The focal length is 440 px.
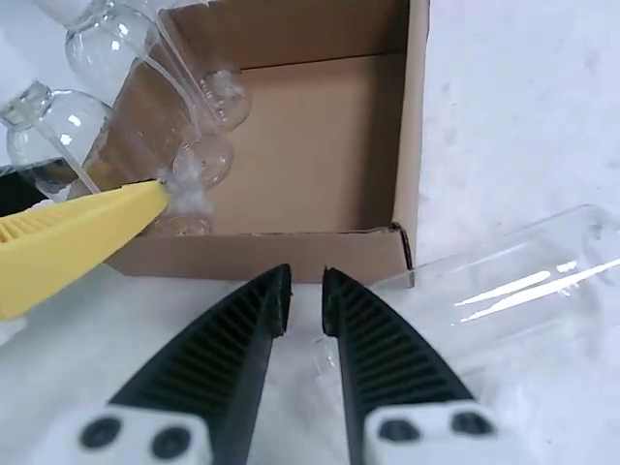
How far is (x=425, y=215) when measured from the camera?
219 mm

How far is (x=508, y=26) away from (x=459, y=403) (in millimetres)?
275

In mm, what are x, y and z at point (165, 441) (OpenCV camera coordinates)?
(-25, 34, 72)

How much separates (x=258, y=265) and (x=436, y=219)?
0.296 ft

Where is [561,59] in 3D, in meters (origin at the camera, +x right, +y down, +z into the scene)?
(0.142, -0.101, 0.255)

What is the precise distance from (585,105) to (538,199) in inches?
2.66

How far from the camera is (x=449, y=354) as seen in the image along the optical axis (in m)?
0.181

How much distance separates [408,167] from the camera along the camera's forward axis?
0.173 meters

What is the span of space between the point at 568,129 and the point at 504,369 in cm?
13.3

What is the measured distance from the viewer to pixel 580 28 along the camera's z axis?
26.4cm

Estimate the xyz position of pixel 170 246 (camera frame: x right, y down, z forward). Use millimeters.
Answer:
(-67, 6, 199)

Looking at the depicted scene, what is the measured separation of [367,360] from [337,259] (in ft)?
0.261

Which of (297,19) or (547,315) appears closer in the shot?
(547,315)

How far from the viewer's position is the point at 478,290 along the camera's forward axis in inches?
7.56

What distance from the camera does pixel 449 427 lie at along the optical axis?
7.7cm

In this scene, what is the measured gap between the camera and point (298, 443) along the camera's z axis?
0.177m

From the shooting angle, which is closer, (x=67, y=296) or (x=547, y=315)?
(x=547, y=315)

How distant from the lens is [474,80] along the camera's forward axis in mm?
262

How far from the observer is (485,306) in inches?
7.37

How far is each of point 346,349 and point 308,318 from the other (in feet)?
0.332

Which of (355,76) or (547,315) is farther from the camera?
(355,76)
